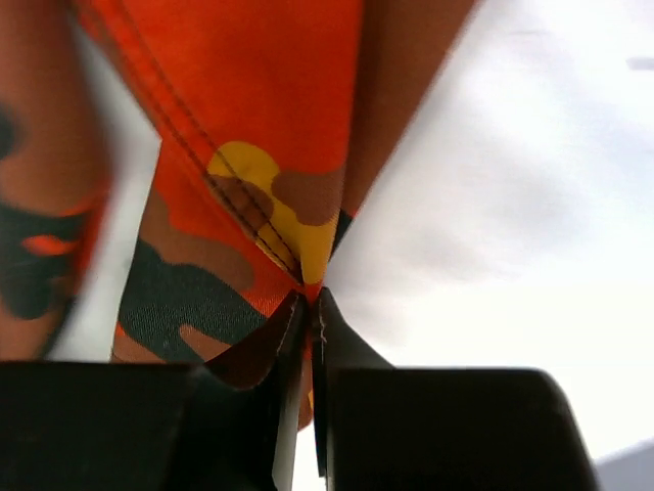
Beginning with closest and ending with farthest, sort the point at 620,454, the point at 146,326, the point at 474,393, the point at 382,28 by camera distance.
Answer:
the point at 474,393 → the point at 382,28 → the point at 146,326 → the point at 620,454

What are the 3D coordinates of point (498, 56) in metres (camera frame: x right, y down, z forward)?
(0.043, -0.049, 0.100)

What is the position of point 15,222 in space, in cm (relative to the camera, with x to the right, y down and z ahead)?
(-9.2, -0.9, 11.6)

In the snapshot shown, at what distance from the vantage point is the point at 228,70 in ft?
0.338

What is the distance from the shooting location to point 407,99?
0.346 feet

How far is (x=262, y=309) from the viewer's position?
146mm

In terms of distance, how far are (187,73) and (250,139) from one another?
23 millimetres

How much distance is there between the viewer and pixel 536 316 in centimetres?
15.9

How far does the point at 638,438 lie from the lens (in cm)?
21.7

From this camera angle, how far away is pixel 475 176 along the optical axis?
0.396 ft

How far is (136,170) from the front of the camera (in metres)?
0.120

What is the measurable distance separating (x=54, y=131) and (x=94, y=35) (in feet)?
0.090

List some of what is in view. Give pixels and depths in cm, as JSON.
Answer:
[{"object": "trousers", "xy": [254, 101], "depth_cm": 10.7}]

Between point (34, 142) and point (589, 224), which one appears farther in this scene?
point (589, 224)

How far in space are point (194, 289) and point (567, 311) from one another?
14.3 centimetres

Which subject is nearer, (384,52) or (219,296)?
(384,52)

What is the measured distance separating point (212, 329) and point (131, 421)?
0.122m

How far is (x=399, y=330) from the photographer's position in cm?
16.5
